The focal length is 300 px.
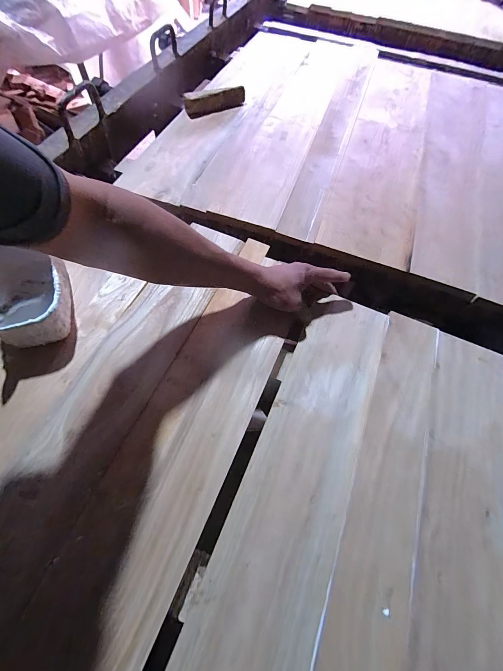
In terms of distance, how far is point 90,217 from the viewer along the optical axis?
0.273 m

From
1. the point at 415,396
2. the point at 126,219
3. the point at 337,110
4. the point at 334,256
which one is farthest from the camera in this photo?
the point at 337,110

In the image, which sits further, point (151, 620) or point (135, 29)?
point (135, 29)

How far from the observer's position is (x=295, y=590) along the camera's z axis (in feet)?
1.174

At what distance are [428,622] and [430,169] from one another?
0.817 metres

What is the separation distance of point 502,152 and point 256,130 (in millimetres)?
626

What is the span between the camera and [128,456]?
38.4 centimetres

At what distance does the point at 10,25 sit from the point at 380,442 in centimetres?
179.5

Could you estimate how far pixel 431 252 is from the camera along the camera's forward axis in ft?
1.907

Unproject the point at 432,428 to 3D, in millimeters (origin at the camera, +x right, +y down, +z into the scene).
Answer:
(248, 126, 443)

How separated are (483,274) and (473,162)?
1.200 ft

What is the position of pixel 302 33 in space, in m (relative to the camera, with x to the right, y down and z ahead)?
(0.194, -1.194, 1.116)

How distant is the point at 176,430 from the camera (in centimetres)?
40.3

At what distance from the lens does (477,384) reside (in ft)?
1.575

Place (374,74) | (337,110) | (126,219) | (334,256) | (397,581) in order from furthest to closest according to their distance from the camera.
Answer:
(374,74), (337,110), (334,256), (397,581), (126,219)

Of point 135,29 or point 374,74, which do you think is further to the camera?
point 135,29

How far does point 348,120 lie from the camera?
80.0cm

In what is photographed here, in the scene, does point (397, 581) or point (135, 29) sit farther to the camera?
point (135, 29)

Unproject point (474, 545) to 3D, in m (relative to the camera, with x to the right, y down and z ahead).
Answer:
(0.256, 0.241, 0.384)

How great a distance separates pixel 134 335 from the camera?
462mm

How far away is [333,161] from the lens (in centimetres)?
69.1

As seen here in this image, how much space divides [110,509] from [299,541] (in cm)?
22.5

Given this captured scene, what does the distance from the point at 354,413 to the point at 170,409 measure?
0.257 m
